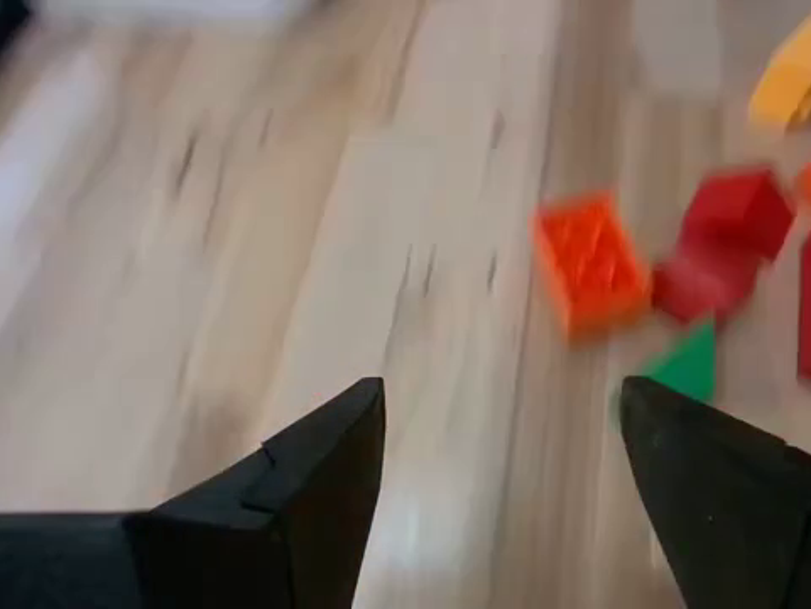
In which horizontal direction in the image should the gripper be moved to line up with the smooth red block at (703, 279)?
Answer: Right.
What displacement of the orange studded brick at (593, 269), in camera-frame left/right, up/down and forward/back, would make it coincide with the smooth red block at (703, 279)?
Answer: Right by 3.9 centimeters, then down by 0.4 centimeters, then back by 0.6 centimeters.
